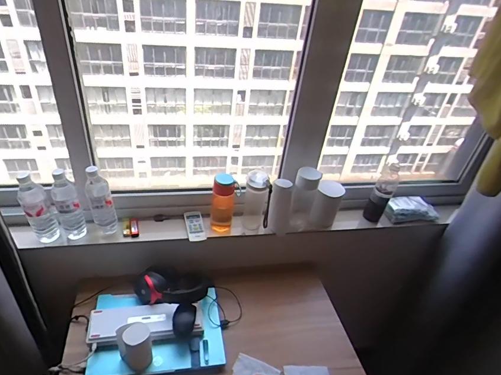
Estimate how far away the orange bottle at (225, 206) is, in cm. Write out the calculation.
Opposite edges: (228, 173), (218, 233)
Real size ≈ 18.7 cm
Size in the image = √((228 - 218)² + (233 - 173)²) = 61 px
Focal length ≈ 340 px
Distance from the camera = focal length × real size / size in the image = 340 × 18.7 / 61 = 104.2 cm
